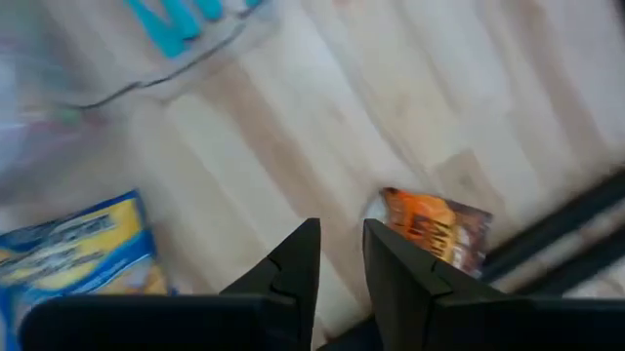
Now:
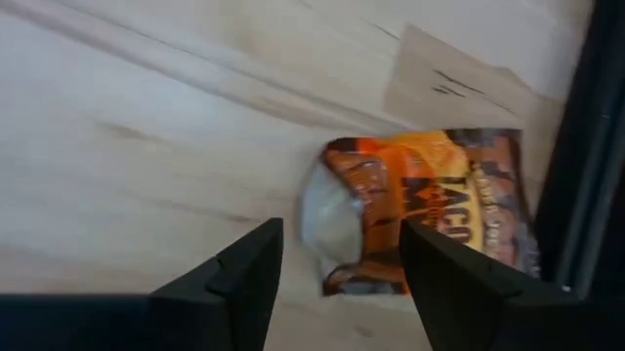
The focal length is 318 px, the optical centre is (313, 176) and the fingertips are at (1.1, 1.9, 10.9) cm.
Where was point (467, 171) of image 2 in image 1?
[452, 223]
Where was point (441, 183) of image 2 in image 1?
[435, 224]
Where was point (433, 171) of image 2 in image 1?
[431, 215]
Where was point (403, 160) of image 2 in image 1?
[416, 205]
